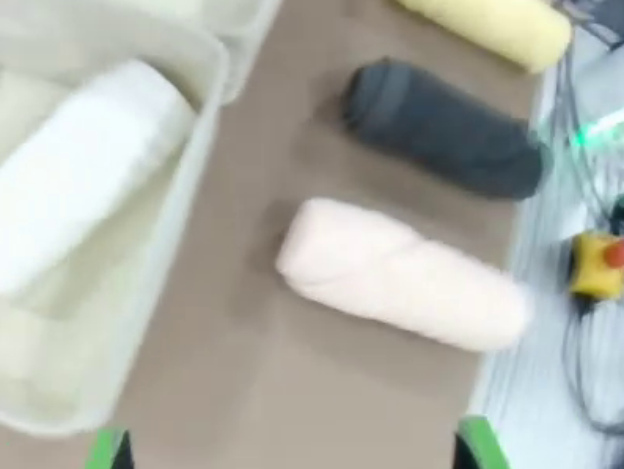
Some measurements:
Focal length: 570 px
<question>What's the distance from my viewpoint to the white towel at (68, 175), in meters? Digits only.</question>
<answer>0.375</answer>
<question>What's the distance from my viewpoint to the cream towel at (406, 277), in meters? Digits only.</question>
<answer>0.441</answer>
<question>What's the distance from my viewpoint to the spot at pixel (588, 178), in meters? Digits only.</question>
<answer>0.798</answer>
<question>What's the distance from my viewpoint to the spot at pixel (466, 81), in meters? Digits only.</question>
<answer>0.593</answer>
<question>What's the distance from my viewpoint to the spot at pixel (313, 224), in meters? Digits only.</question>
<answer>0.434</answer>
